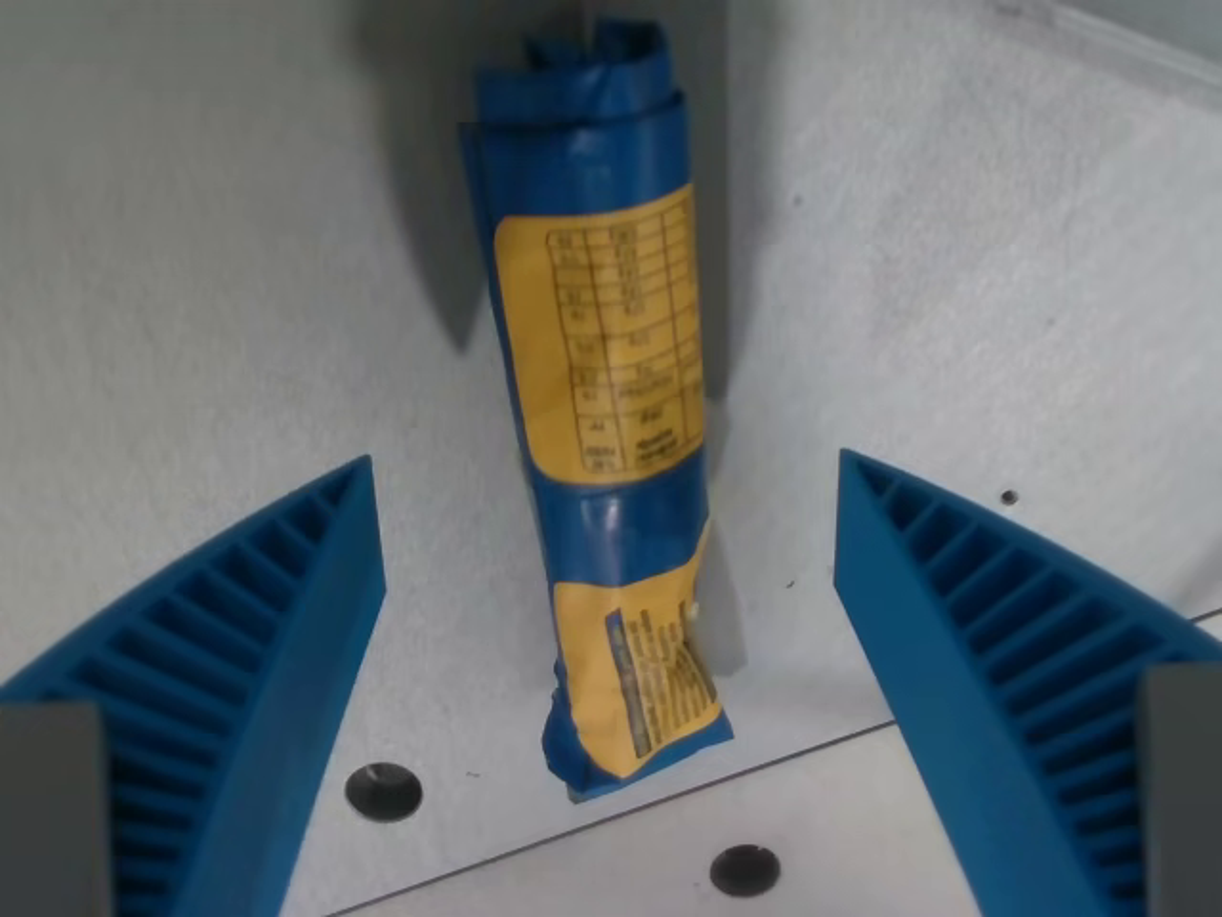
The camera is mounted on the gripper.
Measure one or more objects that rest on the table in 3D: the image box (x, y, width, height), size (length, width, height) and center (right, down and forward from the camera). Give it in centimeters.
blue rolled plastic package: [462, 21, 269, 776], [14.4, 3.6, 3.4], [-0.1, -0.4, 21.9] cm

